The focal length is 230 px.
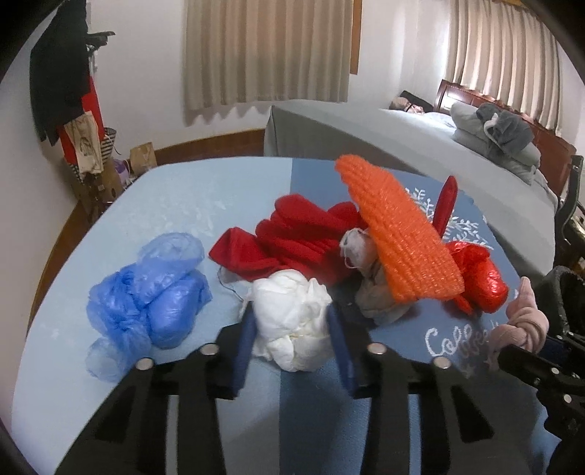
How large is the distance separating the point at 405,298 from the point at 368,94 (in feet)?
8.969

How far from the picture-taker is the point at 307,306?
11.4 cm

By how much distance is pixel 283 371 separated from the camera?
0.122 meters

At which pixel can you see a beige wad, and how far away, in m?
(376, 296), 0.129 m

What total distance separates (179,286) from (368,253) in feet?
0.385

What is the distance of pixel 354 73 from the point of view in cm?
176.7

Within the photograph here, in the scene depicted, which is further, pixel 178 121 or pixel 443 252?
pixel 178 121

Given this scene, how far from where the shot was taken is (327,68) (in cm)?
156.2

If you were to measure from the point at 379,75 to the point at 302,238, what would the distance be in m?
2.825

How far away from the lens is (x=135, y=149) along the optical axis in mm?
1381

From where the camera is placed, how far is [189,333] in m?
0.135

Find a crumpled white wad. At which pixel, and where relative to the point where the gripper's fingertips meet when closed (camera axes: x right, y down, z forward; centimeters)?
(290, 321), offset (-0.1, 0.1, -2.3)

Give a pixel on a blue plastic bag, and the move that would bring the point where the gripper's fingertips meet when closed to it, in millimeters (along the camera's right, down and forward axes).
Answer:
(146, 299), offset (-89, -4, -18)

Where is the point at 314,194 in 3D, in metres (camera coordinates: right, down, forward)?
(0.027, -0.067, 0.269)

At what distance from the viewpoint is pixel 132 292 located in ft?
0.366

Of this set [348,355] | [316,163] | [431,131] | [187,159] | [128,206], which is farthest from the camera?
[187,159]

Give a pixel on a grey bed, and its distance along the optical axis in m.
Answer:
(402,139), 0.738 m

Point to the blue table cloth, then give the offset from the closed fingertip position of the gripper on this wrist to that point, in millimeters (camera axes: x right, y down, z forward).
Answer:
(182, 204), offset (-134, -90, 117)

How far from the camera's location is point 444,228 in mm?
160

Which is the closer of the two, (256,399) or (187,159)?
(256,399)

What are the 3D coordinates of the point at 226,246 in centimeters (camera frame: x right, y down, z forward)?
(-5.0, -0.2, 16.6)

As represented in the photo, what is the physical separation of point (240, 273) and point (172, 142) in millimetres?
1953

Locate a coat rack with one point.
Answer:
(69,91)
